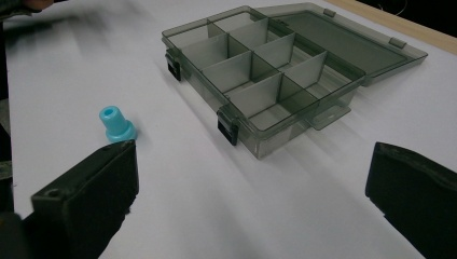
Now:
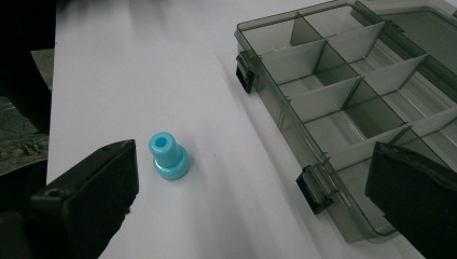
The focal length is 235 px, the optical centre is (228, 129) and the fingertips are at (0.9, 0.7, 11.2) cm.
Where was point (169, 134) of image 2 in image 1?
[115, 107]
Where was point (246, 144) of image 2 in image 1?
[180, 114]
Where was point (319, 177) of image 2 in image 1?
[226, 113]
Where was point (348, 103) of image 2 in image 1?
[252, 74]
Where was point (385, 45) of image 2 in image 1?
[274, 34]
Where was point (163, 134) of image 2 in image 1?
[110, 107]
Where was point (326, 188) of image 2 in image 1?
[230, 117]
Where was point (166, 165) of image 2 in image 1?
[115, 133]
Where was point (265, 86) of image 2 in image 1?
[191, 73]
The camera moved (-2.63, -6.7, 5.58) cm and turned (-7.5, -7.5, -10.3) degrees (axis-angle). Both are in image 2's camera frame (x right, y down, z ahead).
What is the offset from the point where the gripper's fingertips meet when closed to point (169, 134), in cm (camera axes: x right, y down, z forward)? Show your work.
In image 1: (115, 107)
Lens distortion: small
Corrected for the turn = (115, 107) rotated by (7.5, 7.5, 10.3) degrees = (157, 61)
Disparity in y = 61 − 134 = -73 px
Pixels from centre = 61 − 129 = -68 px
Depth = (focal length × move down − pixels from centre × move ahead) / disparity = (235 × (-6.7) − (-68) × 5.58) / (-73) = (-1574.5 − (-379.44)) / (-73) = -1195.06 / (-73) = 16.4 cm
Right of the camera = (x − centre x) × depth / focal length = (169 − 228) × 16.4 / 235 = -4.1 cm
Down from the camera = (y − centre y) × depth / focal length = (134 − 129) × 16.4 / 235 = 0.3 cm
Offset = (right, down, depth) − fingertips = (-4.1, 0.3, 16.4) − (0.9, 0.7, 11.2) = (-5.0, -0.4, 5.2) cm
Would closing now pinch that exact spot? no
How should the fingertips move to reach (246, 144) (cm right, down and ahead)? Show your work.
In image 1: (180, 114)
Lens distortion: small
Corrected for the turn = (180, 114) rotated by (7.5, 7.5, 10.3) degrees = (217, 78)
Disparity in y = 78 − 144 = -66 px
Pixels from centre = 78 − 129 = -51 px
Depth = (focal length × move down − pixels from centre × move ahead) / disparity = (235 × (-6.7) − (-51) × 5.58) / (-66) = (-1574.5 − (-284.58)) / (-66) = -1289.92 / (-66) = 19.5 cm
Right of the camera = (x − centre x) × depth / focal length = (246 − 228) × 19.5 / 235 = 1.5 cm
Down from the camera = (y − centre y) × depth / focal length = (144 − 129) × 19.5 / 235 = 1.2 cm
Offset = (right, down, depth) − fingertips = (1.5, 1.2, 19.5) − (0.9, 0.7, 11.2) = (0.6, 0.5, 8.3) cm
Would closing now pinch that exact spot? no
